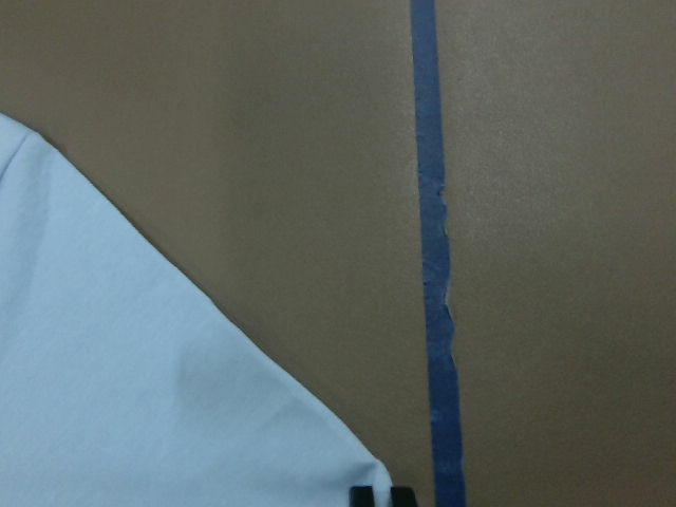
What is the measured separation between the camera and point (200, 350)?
0.19m

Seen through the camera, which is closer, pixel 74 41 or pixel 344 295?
pixel 344 295

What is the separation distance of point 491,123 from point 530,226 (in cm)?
4.4

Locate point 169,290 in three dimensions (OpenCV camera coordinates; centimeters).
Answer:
(-6.8, 1.6, 19.5)

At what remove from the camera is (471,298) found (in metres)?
0.17

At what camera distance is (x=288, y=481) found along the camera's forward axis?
169mm

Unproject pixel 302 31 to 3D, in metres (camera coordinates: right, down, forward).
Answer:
(-0.016, -0.097, 0.214)

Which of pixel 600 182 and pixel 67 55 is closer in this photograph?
pixel 600 182

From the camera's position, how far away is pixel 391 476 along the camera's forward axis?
16.6 centimetres

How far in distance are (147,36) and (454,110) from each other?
0.15 metres

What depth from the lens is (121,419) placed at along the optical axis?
0.19m

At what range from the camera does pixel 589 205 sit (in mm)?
175

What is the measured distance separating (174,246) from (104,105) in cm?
8.0

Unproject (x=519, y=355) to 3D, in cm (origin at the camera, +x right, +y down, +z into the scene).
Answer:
(6.2, 3.6, 16.7)

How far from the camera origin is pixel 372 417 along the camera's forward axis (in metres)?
0.17

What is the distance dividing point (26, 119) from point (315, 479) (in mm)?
208

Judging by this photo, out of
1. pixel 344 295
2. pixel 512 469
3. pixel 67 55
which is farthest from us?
pixel 67 55

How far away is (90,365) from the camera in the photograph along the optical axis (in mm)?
193

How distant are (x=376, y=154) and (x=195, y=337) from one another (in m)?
0.10

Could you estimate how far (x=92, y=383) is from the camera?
0.19m

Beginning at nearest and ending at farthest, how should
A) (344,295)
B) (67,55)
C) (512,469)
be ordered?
(512,469)
(344,295)
(67,55)

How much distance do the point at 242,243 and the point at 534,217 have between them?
11.2cm

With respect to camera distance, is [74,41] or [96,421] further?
[74,41]
